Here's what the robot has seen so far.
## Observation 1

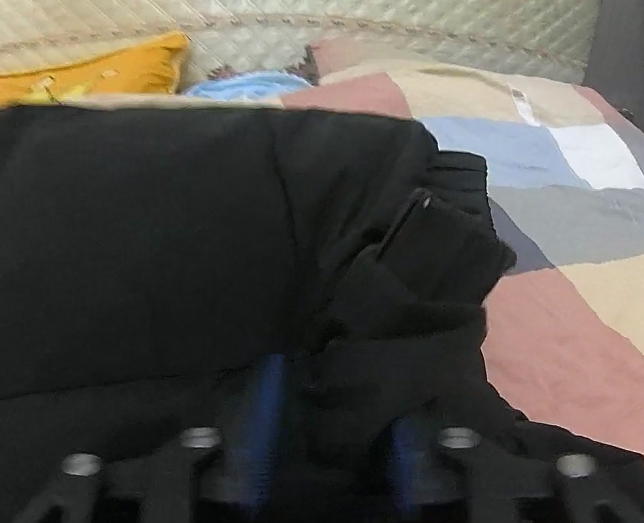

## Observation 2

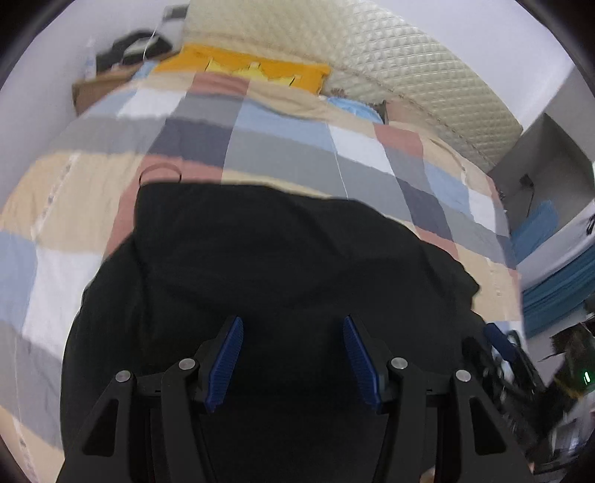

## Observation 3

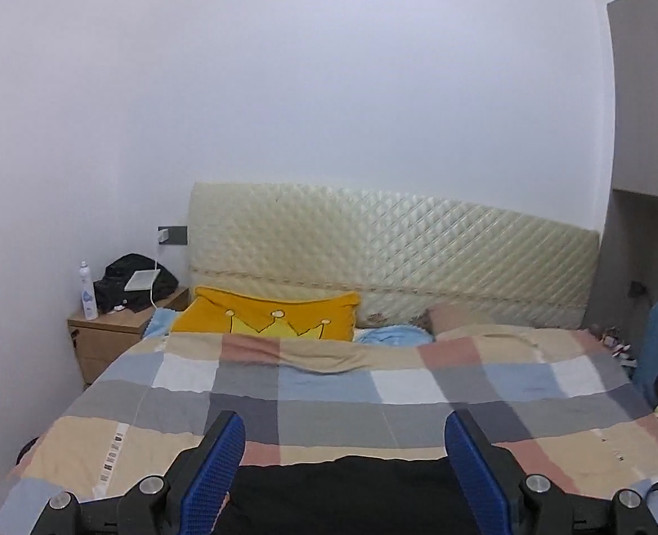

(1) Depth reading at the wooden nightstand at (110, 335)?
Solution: Its depth is about 1.095 m.
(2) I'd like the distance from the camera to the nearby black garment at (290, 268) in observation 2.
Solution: Somewhere near 0.150 m.
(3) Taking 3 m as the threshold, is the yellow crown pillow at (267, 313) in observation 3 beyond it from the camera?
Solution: No.
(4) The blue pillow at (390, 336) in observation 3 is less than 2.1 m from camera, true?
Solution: Yes.
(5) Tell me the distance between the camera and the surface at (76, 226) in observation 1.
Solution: The camera is 0.106 m from the surface at (76, 226) in observation 1.
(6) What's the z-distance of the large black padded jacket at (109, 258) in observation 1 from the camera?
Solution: Approximately 0.108 m.
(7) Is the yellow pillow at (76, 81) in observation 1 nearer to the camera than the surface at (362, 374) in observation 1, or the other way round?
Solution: The surface at (362, 374) in observation 1 is in front.
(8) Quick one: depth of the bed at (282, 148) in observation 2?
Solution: It's 0.474 m away.
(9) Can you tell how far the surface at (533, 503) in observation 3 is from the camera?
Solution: 0.057 m or so.
